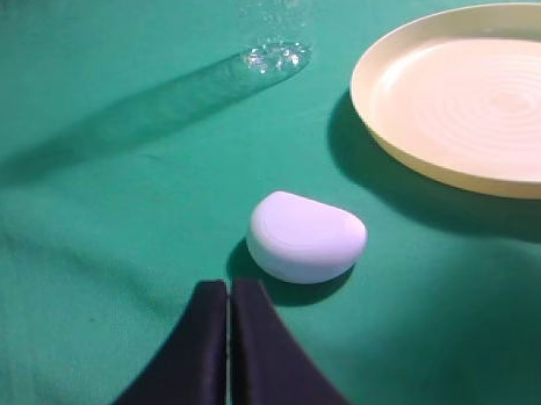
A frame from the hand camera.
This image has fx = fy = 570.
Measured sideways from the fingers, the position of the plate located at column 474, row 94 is 15.3cm right.
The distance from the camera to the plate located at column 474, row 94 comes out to 35.6cm.
